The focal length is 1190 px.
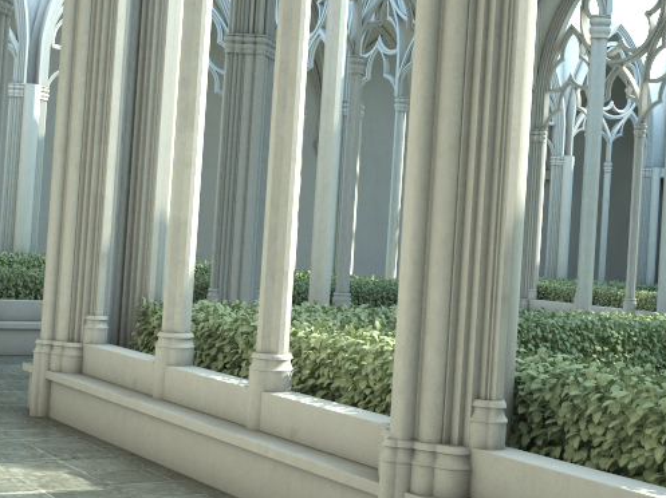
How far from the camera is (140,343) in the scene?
30.4 ft

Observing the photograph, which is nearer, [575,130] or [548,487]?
[548,487]

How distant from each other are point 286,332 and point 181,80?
205 centimetres

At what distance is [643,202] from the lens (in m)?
31.7

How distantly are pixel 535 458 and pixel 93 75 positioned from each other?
17.7 feet

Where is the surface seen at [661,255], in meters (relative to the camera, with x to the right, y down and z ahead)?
(3.68, 0.07, 13.16)

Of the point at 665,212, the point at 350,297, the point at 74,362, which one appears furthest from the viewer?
the point at 350,297

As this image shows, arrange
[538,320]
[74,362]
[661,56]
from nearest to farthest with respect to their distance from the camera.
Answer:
[74,362] → [538,320] → [661,56]

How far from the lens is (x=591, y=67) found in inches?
490

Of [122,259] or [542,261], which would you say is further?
[542,261]

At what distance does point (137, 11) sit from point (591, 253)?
218 inches

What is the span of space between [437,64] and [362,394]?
7.45ft

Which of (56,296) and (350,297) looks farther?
(350,297)

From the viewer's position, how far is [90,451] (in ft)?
26.0

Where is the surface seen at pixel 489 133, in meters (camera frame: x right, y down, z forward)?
(0.71, -0.53, 5.35)

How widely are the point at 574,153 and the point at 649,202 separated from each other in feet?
15.6

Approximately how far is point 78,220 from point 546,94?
16377mm

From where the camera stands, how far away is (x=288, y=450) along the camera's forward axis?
6.32 metres

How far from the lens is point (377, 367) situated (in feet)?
21.8

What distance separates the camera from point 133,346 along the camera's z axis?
944 centimetres

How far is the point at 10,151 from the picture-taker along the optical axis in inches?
879

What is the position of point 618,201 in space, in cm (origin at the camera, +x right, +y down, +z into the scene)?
(903, -150, 3714)

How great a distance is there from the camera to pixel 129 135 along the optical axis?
949 cm
